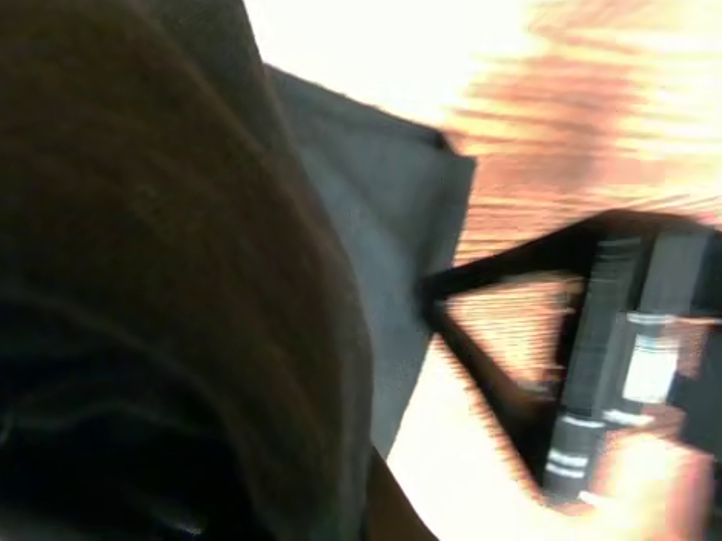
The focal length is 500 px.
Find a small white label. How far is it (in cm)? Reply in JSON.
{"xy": [656, 349], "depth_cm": 10.4}
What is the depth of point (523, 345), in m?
0.253
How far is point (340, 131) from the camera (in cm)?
19.3
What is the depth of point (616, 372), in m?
0.102
